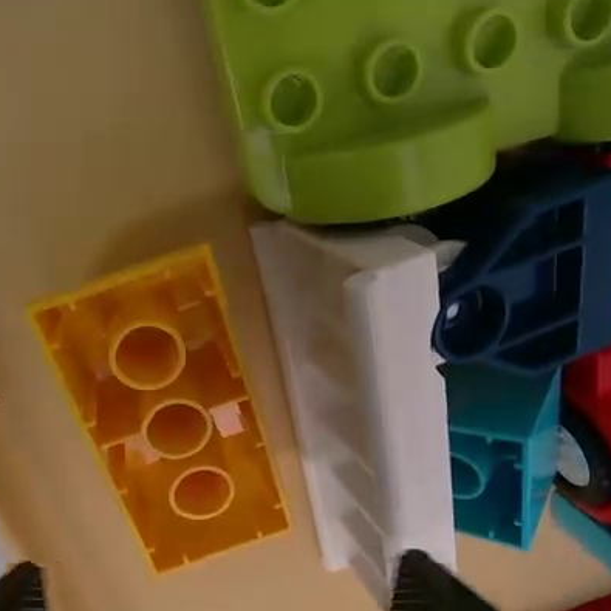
How far to go forward till I'm level with the green brick seen at (375, 102) (cm)? 3.4 cm.
Measure the sideways offset of the orange-yellow brick seen at (177, 432) from the jaws. Measure in cm. 0.9 cm left.
Is the green brick seen at (375, 102) on the left or right of the gripper as seen in the photo? Right.
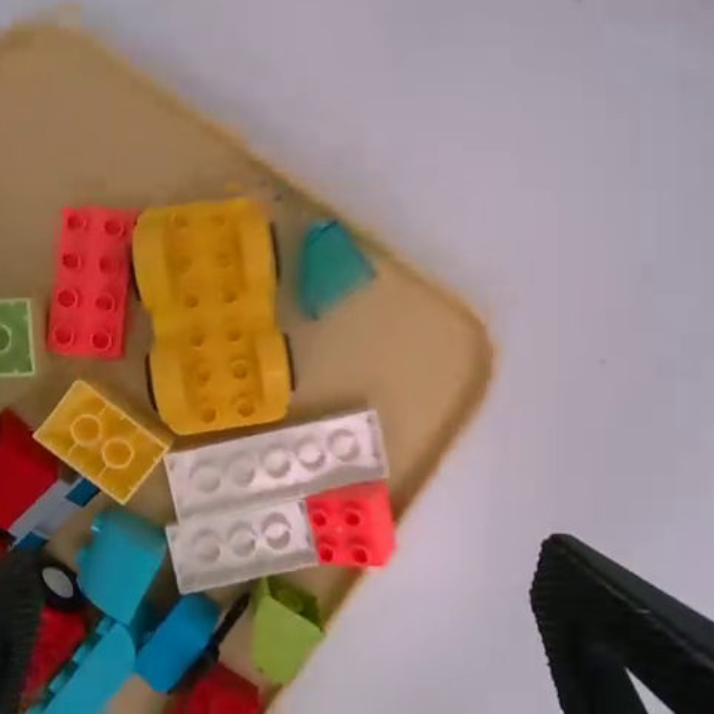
How far to go forward till I'm level with the red brick seen at (91, 281) (cm)? 17.9 cm.
Measure the sideways offset of the yellow wheeled chassis from the jaws. Measure in cm. 3.2 cm left.
Is the red brick seen at (91, 281) on the left or right of the gripper as seen in the photo? Left.
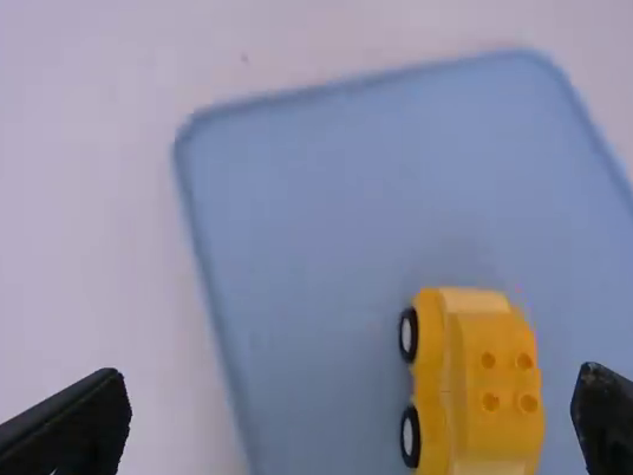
How far to go forward till I'm level with the blue tray seen at (321, 229) (cm)? 15.7 cm.
Measure the sideways offset of the yellow taxi seen at (481, 405) from the jaws. Measure in cm. 4.9 cm right.
Is the blue tray seen at (321, 229) on the left or right of the gripper as seen in the photo? Left.
